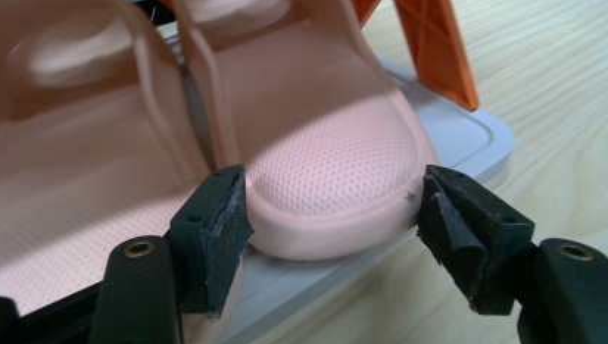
Do you think pixel (365, 244) or pixel (449, 22) is closer to the camera? -> Pixel (365, 244)
How far from the camera would you say the orange leg near (437, 49) is? -> 169mm
Please estimate how far the pink slipper near (320, 152) lies from the orange leg near (437, 49). -> 114mm
Next, the distance between pixel (370, 238) and pixel (568, 178). -> 124mm
Estimate how far from the lens the pink slipper near (320, 152) is. -> 99mm
Tell me how far into the scene pixel (16, 200) sits, measured from the camera. -> 113mm
Estimate the distance between the camera and pixel (568, 178). -> 151mm
